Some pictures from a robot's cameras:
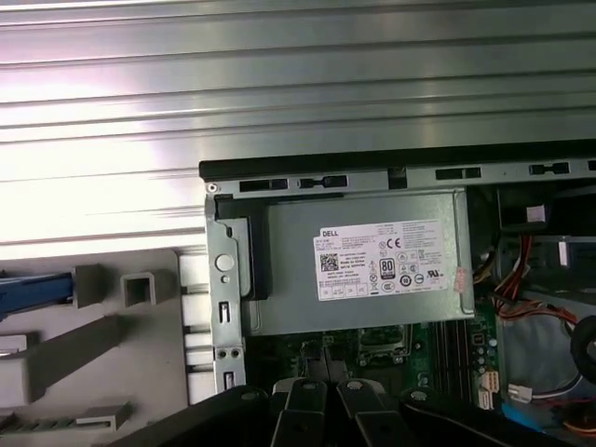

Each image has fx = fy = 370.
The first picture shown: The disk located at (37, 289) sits 27.9 centimeters from the camera.
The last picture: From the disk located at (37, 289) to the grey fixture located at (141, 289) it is 8.1 centimeters.
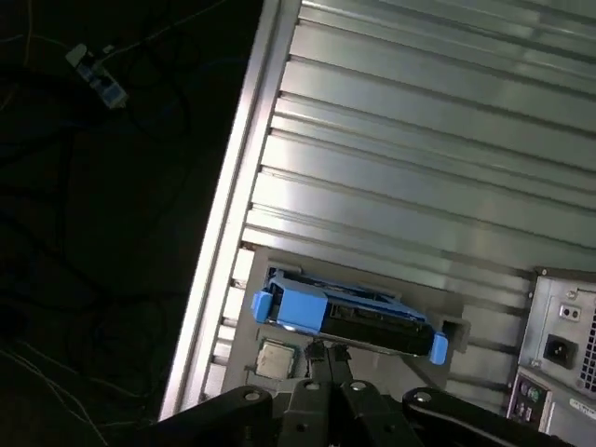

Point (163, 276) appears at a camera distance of 115.9 centimeters.
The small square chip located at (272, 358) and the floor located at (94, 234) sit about 101.4 centimeters from each other.
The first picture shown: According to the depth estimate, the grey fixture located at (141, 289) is 33.9 centimeters from the camera.
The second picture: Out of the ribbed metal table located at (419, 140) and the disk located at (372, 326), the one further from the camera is the ribbed metal table.
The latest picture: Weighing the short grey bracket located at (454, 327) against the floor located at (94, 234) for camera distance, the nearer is the short grey bracket.
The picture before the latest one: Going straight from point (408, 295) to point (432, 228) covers 4.2 centimeters.
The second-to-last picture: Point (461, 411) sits 10.4 centimeters from the camera.
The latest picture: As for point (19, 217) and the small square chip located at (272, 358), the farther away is point (19, 217).
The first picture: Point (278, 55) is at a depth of 37.4 centimeters.
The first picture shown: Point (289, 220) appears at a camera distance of 21.4 centimeters.
